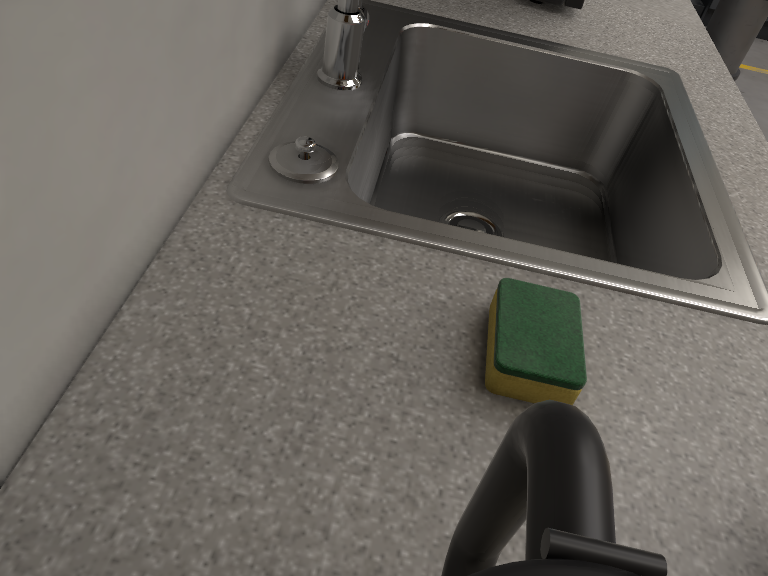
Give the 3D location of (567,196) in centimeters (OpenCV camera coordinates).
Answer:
(28.0, -14.0, 98.0)

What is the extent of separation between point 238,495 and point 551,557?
0.26 m

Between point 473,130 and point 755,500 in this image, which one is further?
point 473,130

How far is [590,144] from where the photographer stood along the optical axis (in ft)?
3.30

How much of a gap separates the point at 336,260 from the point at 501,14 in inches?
26.23

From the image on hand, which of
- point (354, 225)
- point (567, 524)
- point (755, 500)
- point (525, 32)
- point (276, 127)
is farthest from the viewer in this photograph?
point (525, 32)

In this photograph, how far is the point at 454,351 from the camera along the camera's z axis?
0.48 m

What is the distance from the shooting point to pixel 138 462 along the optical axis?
381 millimetres

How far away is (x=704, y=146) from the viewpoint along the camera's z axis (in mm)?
787

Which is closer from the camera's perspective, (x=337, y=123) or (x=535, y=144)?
(x=337, y=123)

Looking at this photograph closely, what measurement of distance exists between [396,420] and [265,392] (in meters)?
0.09

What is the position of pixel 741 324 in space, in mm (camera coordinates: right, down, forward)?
(312, 32, 561)

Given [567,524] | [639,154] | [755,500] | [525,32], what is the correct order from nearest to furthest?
[567,524]
[755,500]
[639,154]
[525,32]

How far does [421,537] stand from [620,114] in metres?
0.79

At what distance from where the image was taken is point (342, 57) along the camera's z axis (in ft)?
2.38

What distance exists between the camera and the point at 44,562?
0.33 meters

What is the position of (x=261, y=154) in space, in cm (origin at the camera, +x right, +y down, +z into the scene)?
(-11.9, -13.0, 62.5)

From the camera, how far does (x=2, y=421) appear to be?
1.139ft

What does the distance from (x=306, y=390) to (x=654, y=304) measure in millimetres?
320

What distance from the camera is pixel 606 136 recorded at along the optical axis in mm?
990

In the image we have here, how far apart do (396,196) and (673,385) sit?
1.658 ft

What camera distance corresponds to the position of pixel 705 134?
0.82m

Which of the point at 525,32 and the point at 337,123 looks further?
the point at 525,32
